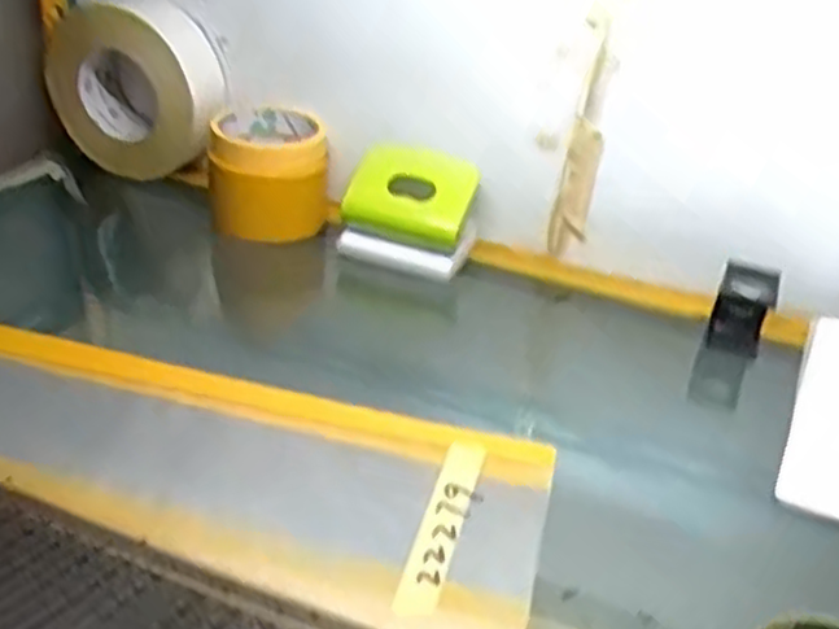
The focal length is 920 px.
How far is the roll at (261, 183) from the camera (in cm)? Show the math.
Edges: (268, 107), (268, 243)
True span ≈ 11.3 cm
Apparent span = 243 − 107 = 136 px
Distance from the camera = focal length × true span ÷ apparent span = 920 × 11.3 ÷ 136 = 76.4 cm
